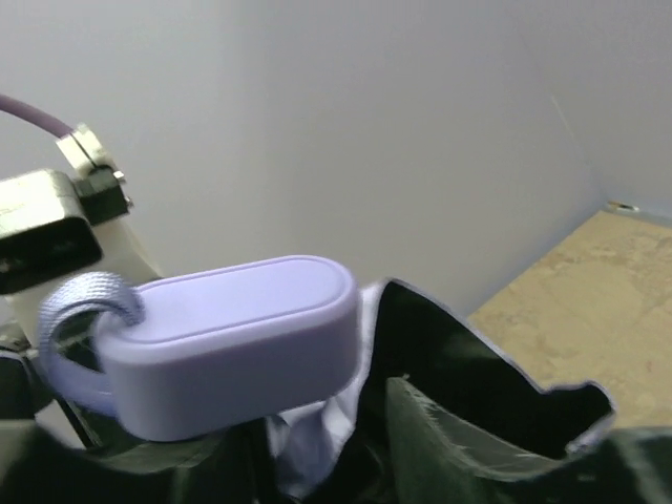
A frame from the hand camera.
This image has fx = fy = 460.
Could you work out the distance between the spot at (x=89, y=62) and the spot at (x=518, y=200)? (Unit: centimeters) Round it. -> 66
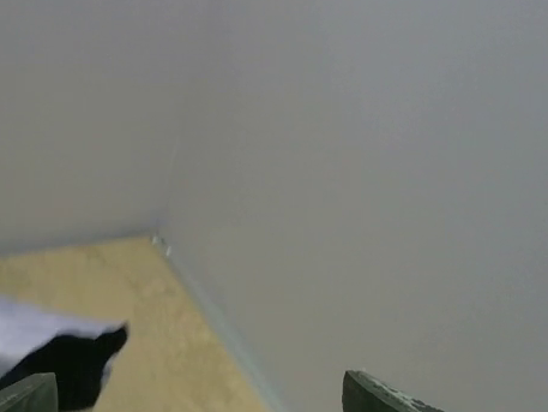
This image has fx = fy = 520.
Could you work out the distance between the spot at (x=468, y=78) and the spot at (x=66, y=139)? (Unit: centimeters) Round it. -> 57
